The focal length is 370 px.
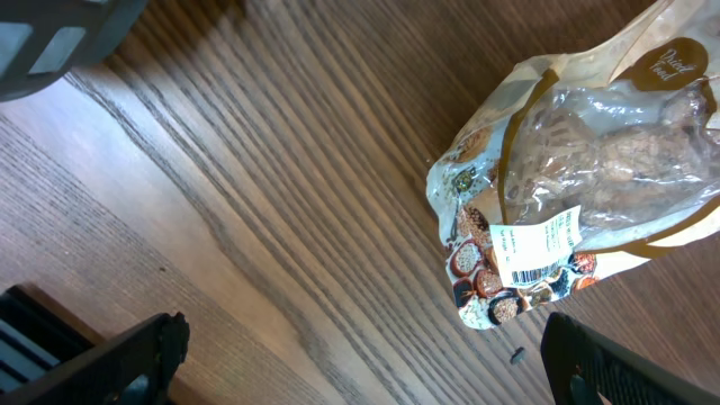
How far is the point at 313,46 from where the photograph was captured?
16.5cm

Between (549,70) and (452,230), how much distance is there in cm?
7.5

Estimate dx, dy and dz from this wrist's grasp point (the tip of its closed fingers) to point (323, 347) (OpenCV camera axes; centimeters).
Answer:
(-2.2, 5.4, 12.8)

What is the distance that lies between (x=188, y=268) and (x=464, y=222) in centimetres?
15.3

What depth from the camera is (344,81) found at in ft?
0.557

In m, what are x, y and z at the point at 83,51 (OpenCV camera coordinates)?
(-0.102, -0.056, 0.133)

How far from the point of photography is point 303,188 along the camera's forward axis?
0.188 metres

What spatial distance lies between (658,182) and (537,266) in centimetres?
6.0

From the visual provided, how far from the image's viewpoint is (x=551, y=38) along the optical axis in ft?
0.529

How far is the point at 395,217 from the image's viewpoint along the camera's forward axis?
0.193 meters

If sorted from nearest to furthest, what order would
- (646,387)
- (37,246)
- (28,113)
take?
(646,387) → (28,113) → (37,246)

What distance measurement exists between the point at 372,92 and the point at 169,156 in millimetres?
108

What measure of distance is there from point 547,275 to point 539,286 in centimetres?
1.4

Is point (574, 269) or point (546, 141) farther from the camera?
point (574, 269)

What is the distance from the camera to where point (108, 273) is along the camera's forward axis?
8.22 inches

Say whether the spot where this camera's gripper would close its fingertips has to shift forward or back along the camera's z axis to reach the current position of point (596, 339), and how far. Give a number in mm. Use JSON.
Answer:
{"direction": "back", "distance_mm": 20}

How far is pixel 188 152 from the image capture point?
0.183 metres

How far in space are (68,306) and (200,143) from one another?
13.8 cm

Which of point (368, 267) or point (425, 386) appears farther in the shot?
point (425, 386)

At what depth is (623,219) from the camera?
0.162 meters

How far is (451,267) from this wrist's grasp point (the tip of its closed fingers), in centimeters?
9.6

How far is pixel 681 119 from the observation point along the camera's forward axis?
0.466ft

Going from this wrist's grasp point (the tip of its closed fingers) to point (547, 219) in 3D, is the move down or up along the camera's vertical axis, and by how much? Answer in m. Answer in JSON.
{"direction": "up", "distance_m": 0.026}

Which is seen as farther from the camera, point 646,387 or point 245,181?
point 245,181

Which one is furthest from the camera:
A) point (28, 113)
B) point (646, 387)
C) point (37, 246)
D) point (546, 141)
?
point (37, 246)

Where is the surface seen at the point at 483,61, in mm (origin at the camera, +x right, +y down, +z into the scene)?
(55, -64, 165)

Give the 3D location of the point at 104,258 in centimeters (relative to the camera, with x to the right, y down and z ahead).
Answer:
(-14.6, 3.1, 20.5)
